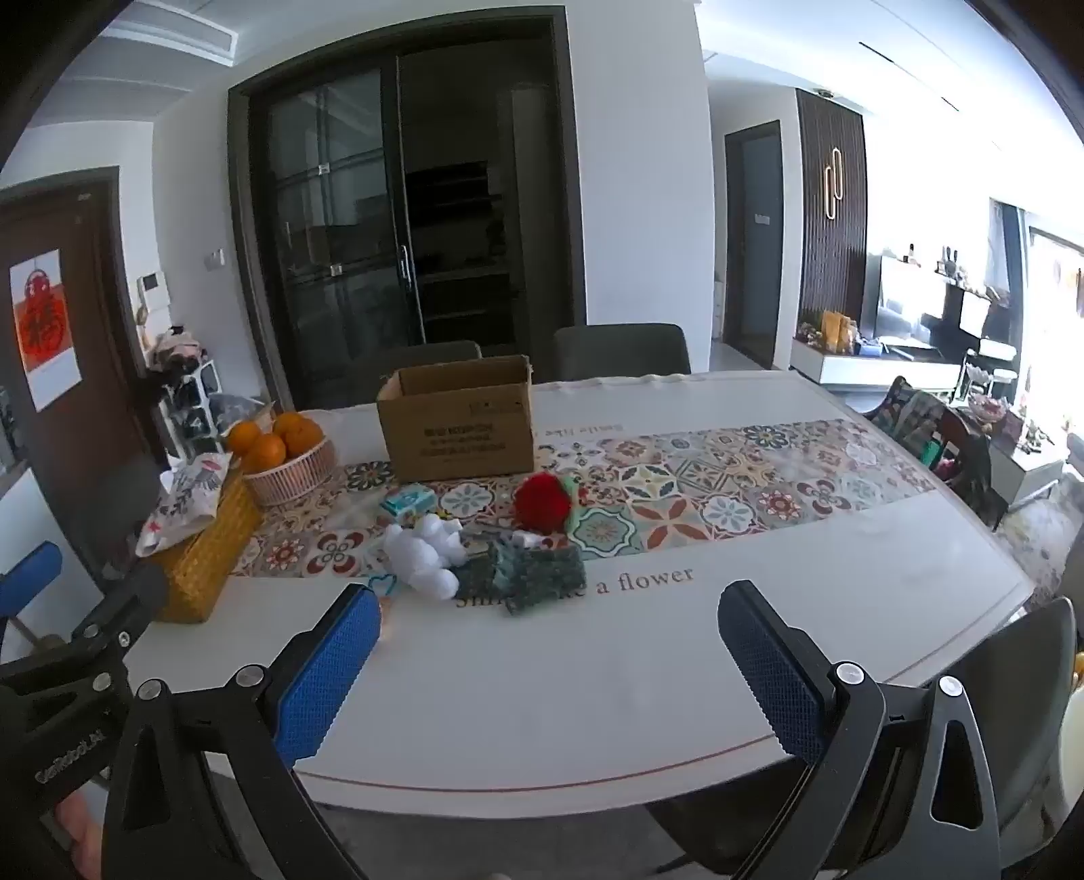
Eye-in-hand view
Any idea which is longer in real life, the cardboard box at column 457, row 420 or the white plush toy at column 423, row 551?
Answer: the cardboard box
To end up at the white plush toy at column 423, row 551, should the yellow woven box at column 197, row 566 be nudged left or right?
Answer: right
Which horizontal direction does the cardboard box at column 457, row 420 take toward the yellow woven box at column 197, row 566 in this image, right or left?
Answer: left
In screen terms, is the yellow woven box at column 197, row 566 up or down from the cardboard box at column 457, row 420?
Answer: down
